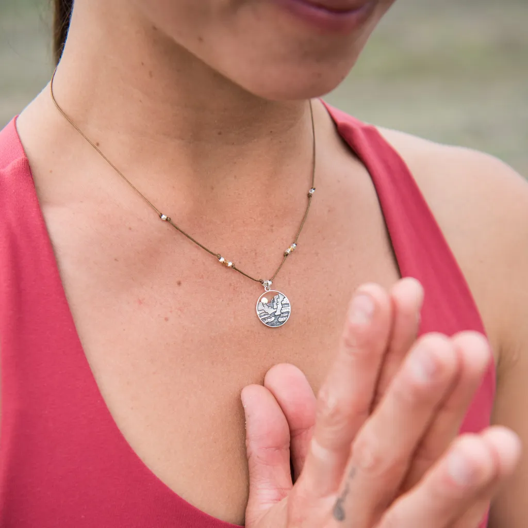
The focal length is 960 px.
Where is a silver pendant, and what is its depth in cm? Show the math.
Pixel: (273, 307)
Endpoints: (266, 280), (277, 326)
Size in the image = sqrt((277 - 266)^2 + (326 - 280)^2) = 47 px
Real size ≈ 2.2 cm
Depth = focal length * real size / size in the image = 960 * 2.2 / 47 = 44.9 cm
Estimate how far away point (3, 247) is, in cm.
40.4
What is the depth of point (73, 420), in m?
0.394
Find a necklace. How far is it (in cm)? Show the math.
Pixel: (267, 300)
Endpoints: (49, 91), (290, 306)
Size in the image = sqrt((290 - 49)^2 + (306 - 91)^2) = 323 px
Real size ≈ 15.2 cm
Depth = focal length * real size / size in the image = 960 * 15.2 / 323 = 45.2 cm
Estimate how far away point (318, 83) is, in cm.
38.3
